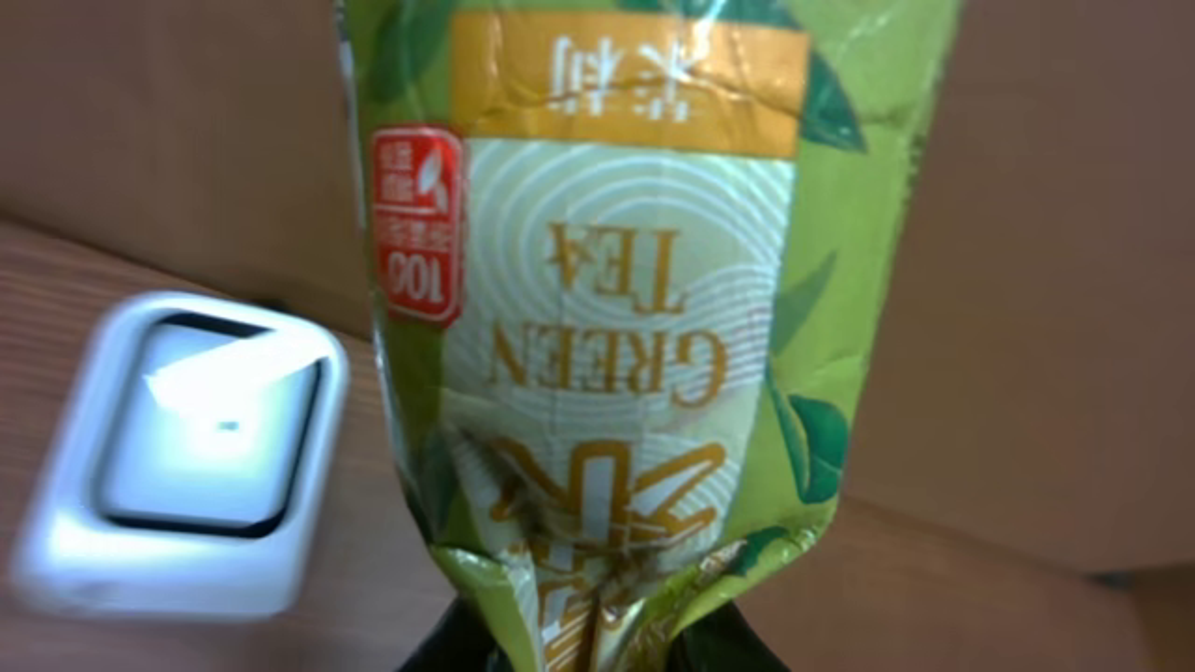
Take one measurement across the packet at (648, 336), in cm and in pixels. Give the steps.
Physical size ≈ 5.6 cm
Endpoints: (376, 336), (872, 336)
Apparent size = 872 - 376 = 496 px
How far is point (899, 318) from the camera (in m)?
0.311
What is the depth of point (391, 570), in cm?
31.3
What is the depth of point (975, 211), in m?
0.251
